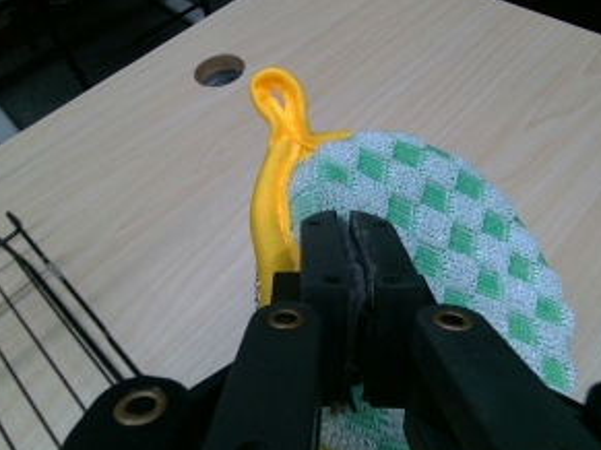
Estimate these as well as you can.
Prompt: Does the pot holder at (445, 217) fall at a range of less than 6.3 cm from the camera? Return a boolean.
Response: false

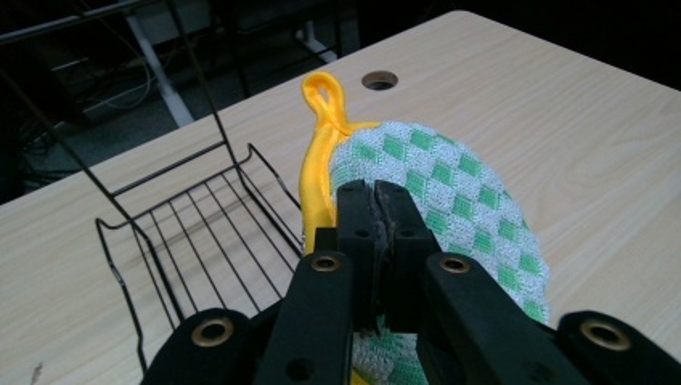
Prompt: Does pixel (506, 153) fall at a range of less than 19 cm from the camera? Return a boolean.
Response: false

